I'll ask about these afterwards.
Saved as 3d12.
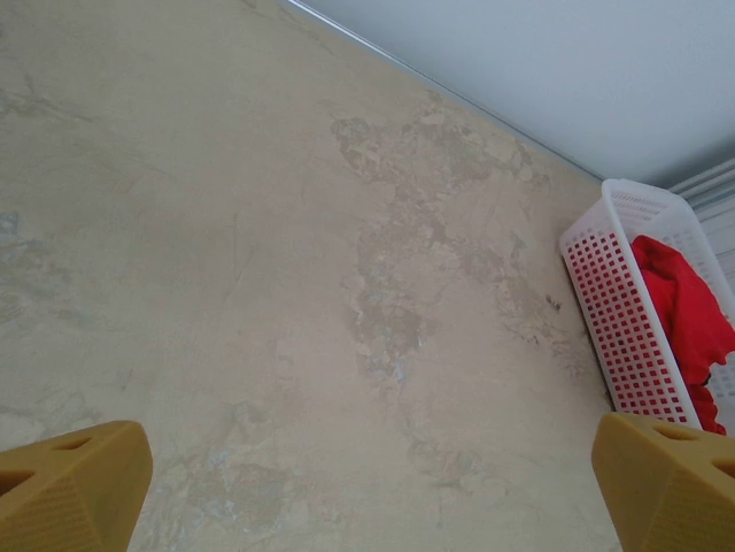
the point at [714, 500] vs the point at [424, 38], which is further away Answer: point at [424, 38]
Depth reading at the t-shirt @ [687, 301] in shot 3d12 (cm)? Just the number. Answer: 56.5
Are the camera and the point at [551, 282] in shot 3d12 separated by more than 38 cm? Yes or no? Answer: Yes
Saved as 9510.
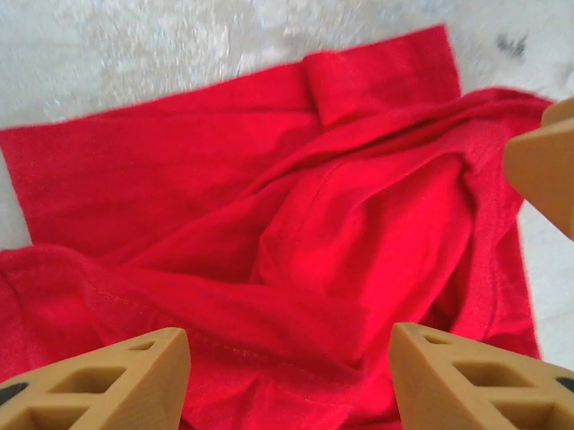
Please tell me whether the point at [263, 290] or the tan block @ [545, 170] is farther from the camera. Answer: point at [263, 290]
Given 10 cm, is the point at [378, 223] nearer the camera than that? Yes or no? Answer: No
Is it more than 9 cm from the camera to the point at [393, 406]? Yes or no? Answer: Yes
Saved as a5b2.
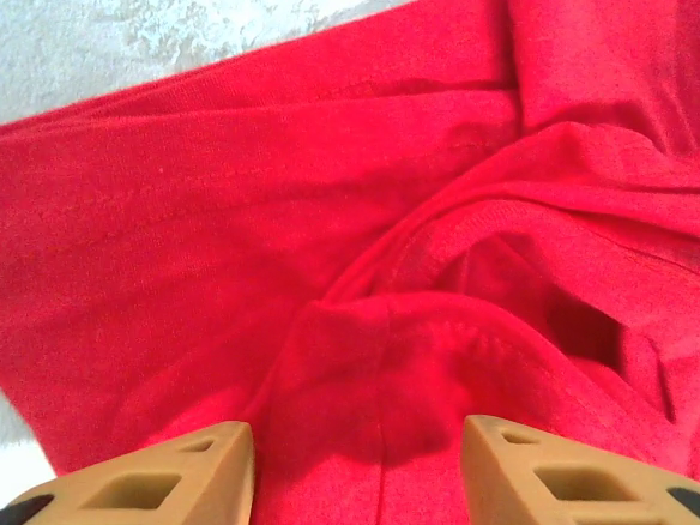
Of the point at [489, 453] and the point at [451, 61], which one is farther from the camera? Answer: point at [451, 61]
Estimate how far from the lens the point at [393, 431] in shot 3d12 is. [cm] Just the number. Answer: 38.9
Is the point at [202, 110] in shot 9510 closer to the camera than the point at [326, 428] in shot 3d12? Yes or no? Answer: Yes
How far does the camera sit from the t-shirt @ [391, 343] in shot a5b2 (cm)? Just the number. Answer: 10.1
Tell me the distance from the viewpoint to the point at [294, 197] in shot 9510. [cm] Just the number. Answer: 14.7
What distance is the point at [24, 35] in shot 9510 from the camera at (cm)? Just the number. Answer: 13.8
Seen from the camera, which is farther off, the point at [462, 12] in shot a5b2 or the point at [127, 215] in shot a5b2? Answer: point at [462, 12] in shot a5b2
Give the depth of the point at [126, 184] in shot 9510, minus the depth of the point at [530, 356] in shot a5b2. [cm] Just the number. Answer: 4.2
